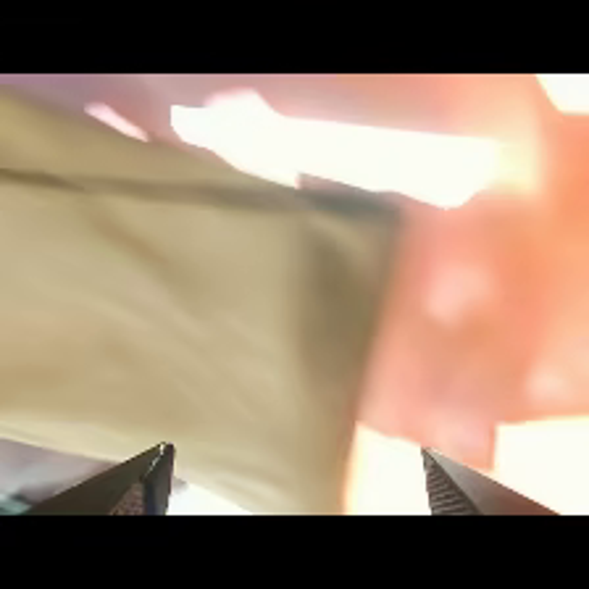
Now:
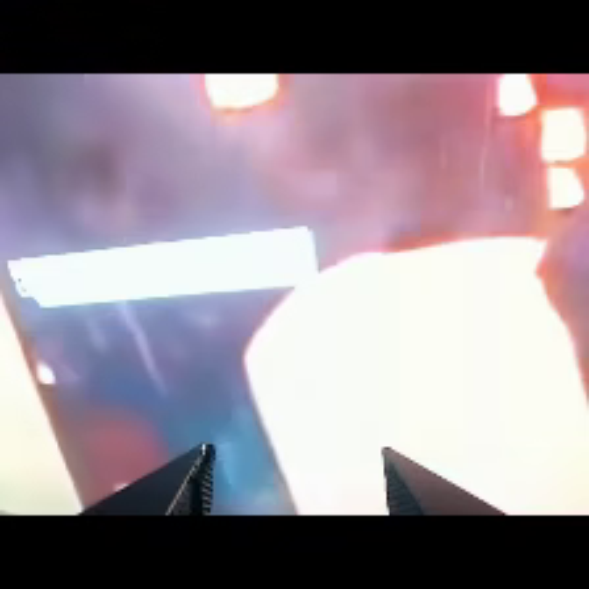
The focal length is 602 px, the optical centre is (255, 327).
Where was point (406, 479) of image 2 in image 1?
on the gripper
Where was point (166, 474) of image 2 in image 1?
on the gripper
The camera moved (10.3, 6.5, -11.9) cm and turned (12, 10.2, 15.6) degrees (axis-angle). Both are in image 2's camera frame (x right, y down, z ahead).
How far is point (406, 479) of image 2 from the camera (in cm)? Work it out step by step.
In image 1: it moves with the camera, so can't triangulate
Depth by eye ≈ 13.7 cm
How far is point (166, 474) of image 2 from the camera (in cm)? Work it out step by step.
In image 1: it moves with the camera, so can't triangulate
Depth by eye ≈ 13.8 cm
